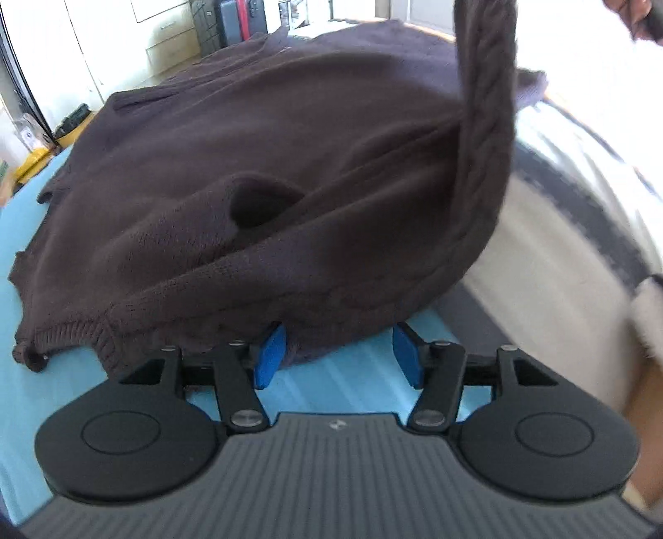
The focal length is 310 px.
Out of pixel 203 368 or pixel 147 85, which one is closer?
pixel 203 368

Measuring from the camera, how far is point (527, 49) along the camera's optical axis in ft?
3.56

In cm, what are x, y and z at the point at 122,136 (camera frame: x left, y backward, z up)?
(28.1, -30.9, 16.6)

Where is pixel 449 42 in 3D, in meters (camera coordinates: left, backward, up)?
(-0.187, -0.392, 0.363)

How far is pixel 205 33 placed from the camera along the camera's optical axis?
0.94 metres

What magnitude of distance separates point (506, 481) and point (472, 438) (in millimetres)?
13

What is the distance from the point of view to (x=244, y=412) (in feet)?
0.21

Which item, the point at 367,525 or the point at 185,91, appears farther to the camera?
the point at 185,91

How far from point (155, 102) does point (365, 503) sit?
47.5 cm

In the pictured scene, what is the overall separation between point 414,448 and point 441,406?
15 millimetres

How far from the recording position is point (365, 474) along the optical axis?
4.7 centimetres

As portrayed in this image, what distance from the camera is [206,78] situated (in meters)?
0.36

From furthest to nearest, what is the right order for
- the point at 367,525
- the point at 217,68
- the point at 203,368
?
the point at 217,68
the point at 203,368
the point at 367,525

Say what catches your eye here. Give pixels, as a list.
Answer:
- dark brown knit sweater (265, 137)

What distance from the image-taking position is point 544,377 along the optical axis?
2.76 inches

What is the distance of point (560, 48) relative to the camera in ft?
3.05

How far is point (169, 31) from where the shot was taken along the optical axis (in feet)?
4.03

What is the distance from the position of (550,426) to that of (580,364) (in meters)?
0.15
